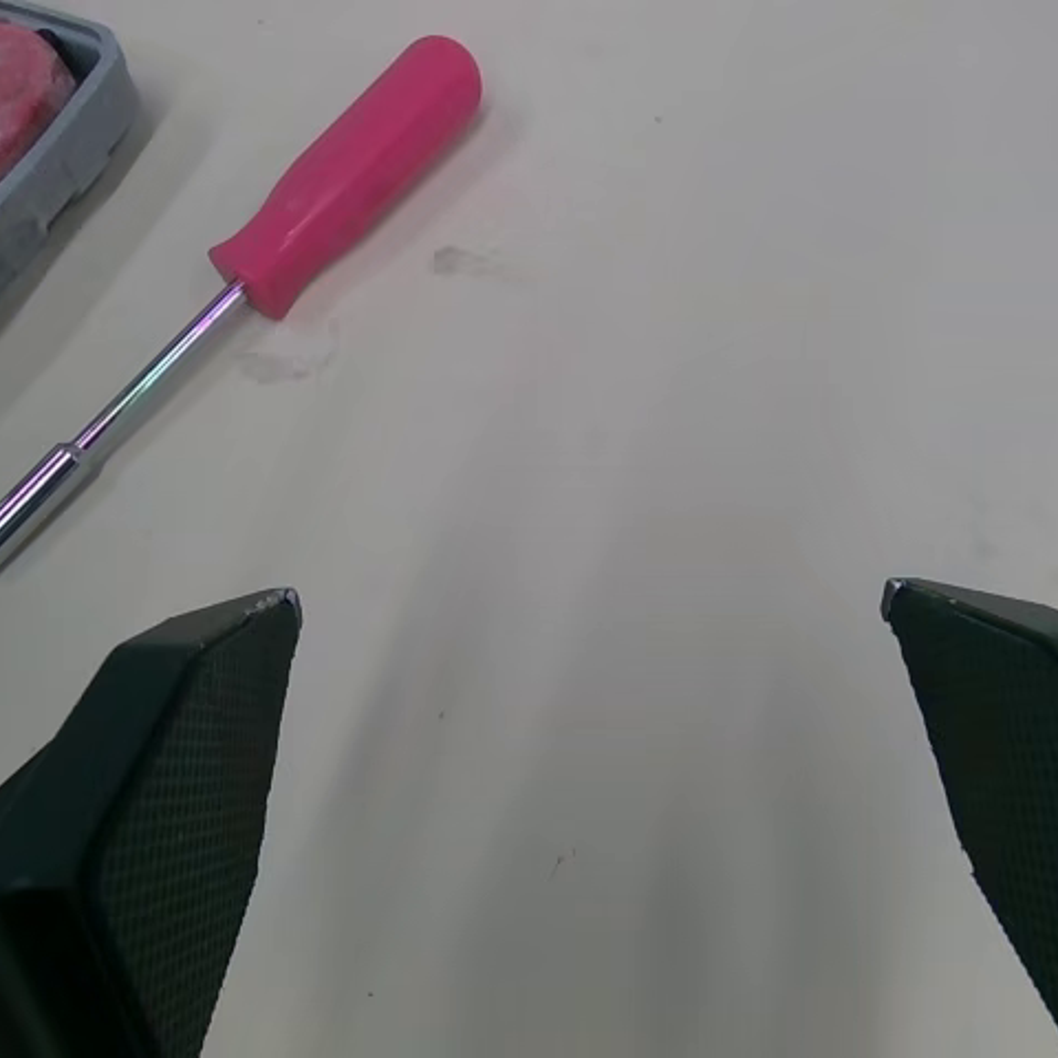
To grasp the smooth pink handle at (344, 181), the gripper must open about 24 mm.
